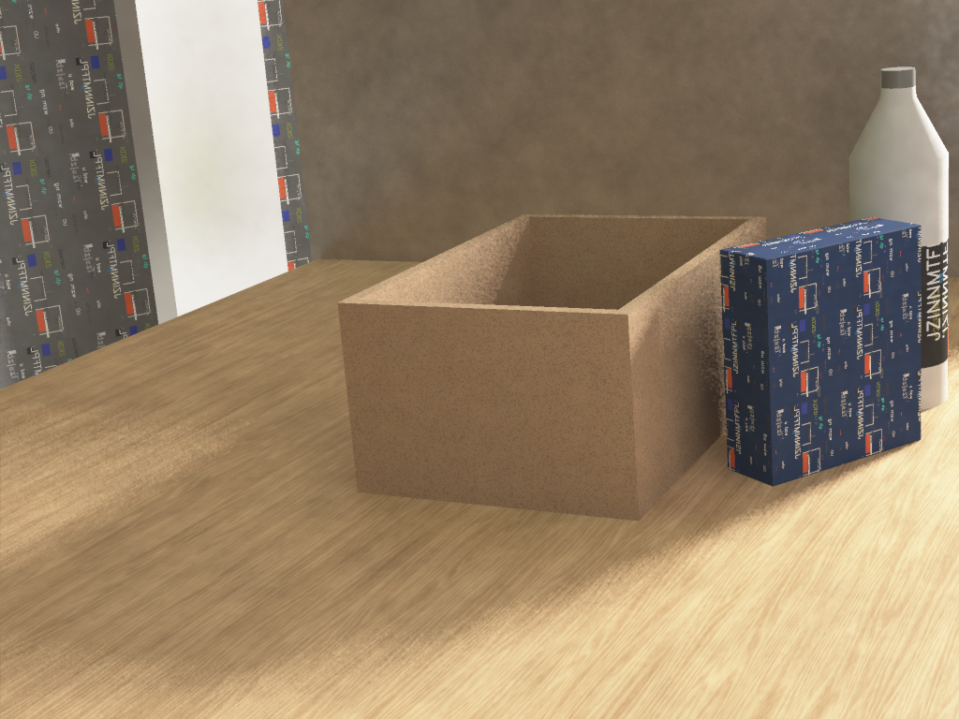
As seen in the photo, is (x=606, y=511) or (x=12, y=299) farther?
(x=12, y=299)

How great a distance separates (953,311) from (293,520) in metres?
0.864

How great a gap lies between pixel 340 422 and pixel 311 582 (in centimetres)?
39.3

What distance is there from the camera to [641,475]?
1.237 m

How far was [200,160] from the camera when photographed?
3.878 m

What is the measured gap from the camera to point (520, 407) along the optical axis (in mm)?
1256

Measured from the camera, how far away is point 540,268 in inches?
63.98

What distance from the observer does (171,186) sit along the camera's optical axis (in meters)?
3.781

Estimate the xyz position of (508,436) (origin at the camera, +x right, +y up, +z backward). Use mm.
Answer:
(23, -63, -1268)

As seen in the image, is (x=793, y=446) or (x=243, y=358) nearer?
(x=793, y=446)

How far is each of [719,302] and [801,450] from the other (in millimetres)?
172

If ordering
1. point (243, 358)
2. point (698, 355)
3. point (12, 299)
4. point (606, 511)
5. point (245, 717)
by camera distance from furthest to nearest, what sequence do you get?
point (12, 299) > point (243, 358) > point (698, 355) > point (606, 511) > point (245, 717)

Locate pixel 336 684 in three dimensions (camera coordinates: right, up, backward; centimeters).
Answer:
(-9.3, -21.1, -100.7)

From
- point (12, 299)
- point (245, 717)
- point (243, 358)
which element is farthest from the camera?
point (12, 299)

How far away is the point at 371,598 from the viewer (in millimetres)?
1133

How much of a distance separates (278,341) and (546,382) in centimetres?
71.0

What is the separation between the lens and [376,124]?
223.4 centimetres

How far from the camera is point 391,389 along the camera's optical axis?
51.40 inches

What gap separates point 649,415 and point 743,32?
0.869 metres

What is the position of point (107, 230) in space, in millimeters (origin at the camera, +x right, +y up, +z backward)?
(-1014, 351, -4234)

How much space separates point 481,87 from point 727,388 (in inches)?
37.22

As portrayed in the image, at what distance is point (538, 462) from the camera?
126.2cm
